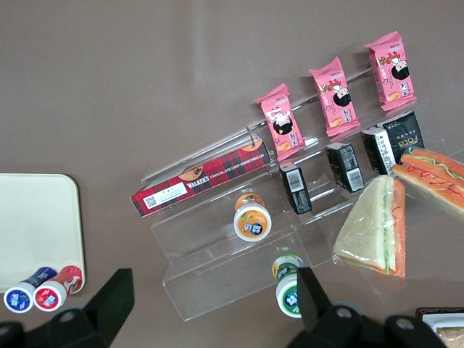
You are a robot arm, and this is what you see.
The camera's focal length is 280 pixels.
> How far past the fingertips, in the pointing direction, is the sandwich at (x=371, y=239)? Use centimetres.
I'd say 18.4 centimetres.
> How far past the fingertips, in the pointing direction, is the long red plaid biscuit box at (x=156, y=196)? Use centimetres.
I'd say 30.6 centimetres.
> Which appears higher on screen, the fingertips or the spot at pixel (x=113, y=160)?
In the shot, the spot at pixel (x=113, y=160) appears higher than the fingertips.
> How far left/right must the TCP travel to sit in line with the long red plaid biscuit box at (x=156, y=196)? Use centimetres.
It's 12.1 centimetres to the left.
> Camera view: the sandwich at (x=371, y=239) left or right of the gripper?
That's right.
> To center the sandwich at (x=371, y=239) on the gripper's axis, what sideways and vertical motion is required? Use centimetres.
Shift 17.7 centimetres to the right and 5.1 centimetres down.
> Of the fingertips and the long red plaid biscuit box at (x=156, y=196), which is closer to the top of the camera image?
The long red plaid biscuit box at (x=156, y=196) is nearer the top of the camera image than the fingertips.
